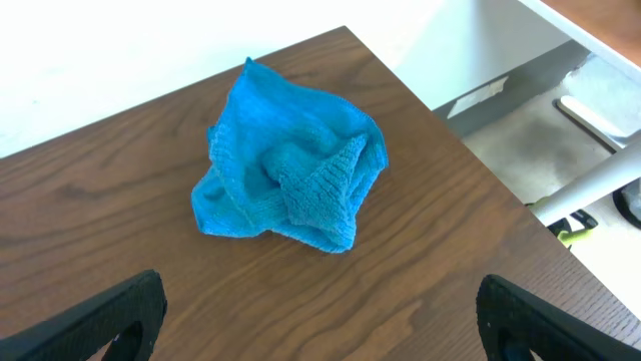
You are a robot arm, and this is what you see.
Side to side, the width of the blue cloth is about 0.149m.
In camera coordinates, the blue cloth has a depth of 0.290m.
